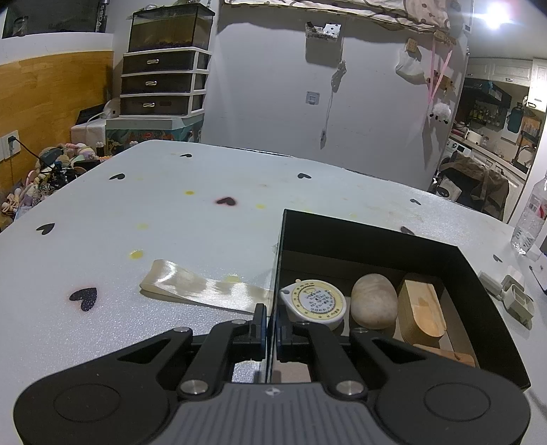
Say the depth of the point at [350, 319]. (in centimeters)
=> It's 21.6 cm away.
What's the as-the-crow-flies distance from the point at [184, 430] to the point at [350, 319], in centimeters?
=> Estimated: 20.1 cm.
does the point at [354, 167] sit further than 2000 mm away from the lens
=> Nope
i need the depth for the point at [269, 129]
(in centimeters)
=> Roughly 112.1 cm.
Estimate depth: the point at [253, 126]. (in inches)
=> It's about 44.2 in away.
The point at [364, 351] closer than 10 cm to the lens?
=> Yep
